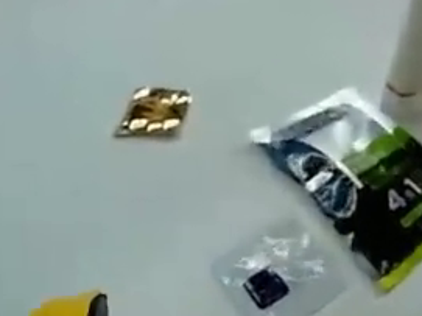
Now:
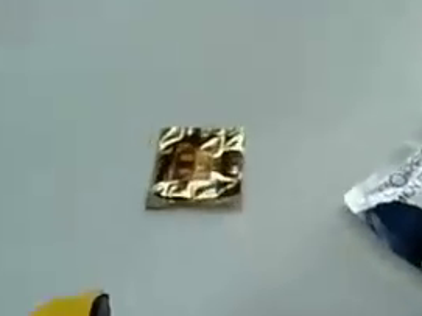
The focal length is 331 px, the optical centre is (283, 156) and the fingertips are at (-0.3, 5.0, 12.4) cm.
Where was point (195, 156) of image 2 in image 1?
[155, 105]
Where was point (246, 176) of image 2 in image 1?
[188, 118]
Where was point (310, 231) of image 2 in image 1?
[225, 155]
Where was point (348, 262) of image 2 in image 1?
[247, 177]
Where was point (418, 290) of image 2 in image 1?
[300, 204]
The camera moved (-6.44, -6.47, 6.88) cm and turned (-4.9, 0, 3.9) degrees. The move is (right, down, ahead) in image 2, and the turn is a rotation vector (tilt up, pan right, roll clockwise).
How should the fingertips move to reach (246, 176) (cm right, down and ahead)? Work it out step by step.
In image 1: (188, 118)
Lens distortion: small
Corrected for the turn = (188, 118) rotated by (4.9, 0, -3.9) degrees = (183, 96)
Shift in y = 96 - 176 = -80 px
Pixels from centre = 96 - 156 = -60 px
Depth = (focal length · move down - pixels from centre · move ahead) / shift = (331 · (-6.47) - (-60) · 6.88) / (-80) = (-2141.57 - (-412.8)) / (-80) = -1728.77 / (-80) = 21.6 cm
Right of the camera = (x - centre x) · depth / focal length = (246 - 283) · 21.6 / 331 = -2.4 cm
Down from the camera = (y - centre y) · depth / focal length = (176 - 156) · 21.6 / 331 = 1.3 cm
From the fingertips = (right, down, depth) - fingertips = (-2.4, 1.3, 21.6) - (-0.3, 5.0, 12.4) = (-2.1, -3.7, 9.2) cm
Between the fingers? no
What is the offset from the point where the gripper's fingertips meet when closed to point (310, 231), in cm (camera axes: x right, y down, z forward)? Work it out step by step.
In image 1: (225, 155)
Lens distortion: small
Corrected for the turn = (225, 155) rotated by (4.9, 0, -3.9) degrees = (224, 131)
Shift in y = 131 - 231 = -100 px
Pixels from centre = 131 - 156 = -25 px
Depth = (focal length · move down - pixels from centre · move ahead) / shift = (331 · (-6.47) - (-25) · 6.88) / (-100) = (-2141.57 - (-172)) / (-100) = -1969.57 / (-100) = 19.7 cm
Right of the camera = (x - centre x) · depth / focal length = (310 - 283) · 19.7 / 331 = 1.6 cm
Down from the camera = (y - centre y) · depth / focal length = (231 - 156) · 19.7 / 331 = 4.5 cm
From the fingertips = (right, down, depth) - fingertips = (1.6, 4.5, 19.7) - (-0.3, 5.0, 12.4) = (1.9, -0.5, 7.3) cm
Between the fingers? no
